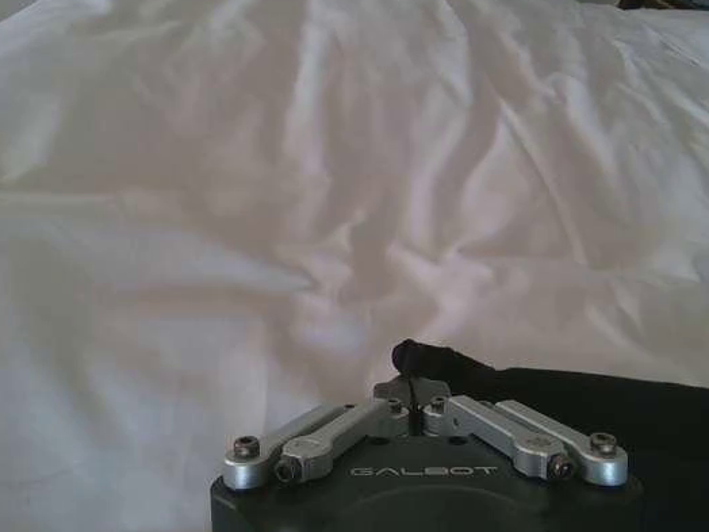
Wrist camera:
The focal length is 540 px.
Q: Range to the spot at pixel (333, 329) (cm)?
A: It's about 27.8 cm away.
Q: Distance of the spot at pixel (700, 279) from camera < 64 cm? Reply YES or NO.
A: YES.
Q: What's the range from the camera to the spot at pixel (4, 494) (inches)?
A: 7.0 in or so.
